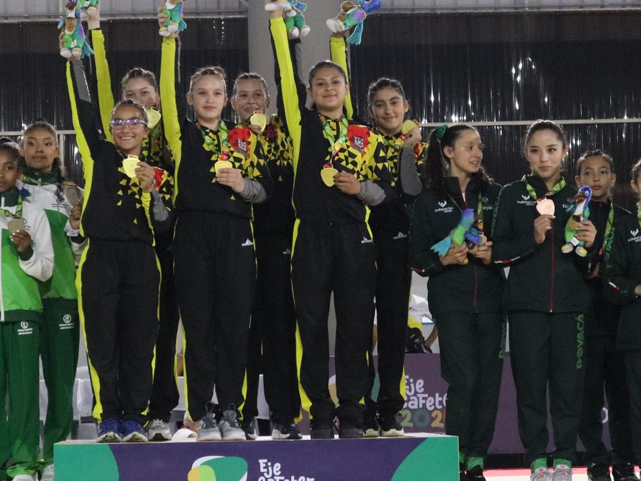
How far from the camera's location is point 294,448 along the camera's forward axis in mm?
5912

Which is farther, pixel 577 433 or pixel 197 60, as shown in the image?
pixel 197 60

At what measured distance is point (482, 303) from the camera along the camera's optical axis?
623 centimetres

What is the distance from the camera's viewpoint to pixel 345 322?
6.06 metres

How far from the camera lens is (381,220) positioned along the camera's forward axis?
6.33 m

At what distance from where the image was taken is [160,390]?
6.33 metres

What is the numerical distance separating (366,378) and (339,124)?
48.2 inches

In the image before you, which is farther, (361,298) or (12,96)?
(12,96)

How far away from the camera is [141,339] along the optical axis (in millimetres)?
5972

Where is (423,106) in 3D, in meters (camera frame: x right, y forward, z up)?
(1.18, 14.84, 1.54)

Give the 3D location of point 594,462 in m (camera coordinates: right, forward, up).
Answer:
(1.36, 6.62, -1.11)

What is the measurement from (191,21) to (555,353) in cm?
928

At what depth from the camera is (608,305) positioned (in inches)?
264

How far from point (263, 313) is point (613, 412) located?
1.90m

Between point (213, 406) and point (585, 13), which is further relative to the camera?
point (585, 13)

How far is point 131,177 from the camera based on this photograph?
19.7 feet

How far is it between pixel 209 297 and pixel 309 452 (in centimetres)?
84

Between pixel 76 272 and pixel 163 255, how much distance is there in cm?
49

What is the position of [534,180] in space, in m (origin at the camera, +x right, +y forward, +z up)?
(1.04, 6.39, 0.30)

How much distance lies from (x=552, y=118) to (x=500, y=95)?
64 centimetres

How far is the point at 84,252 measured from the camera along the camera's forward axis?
6067mm
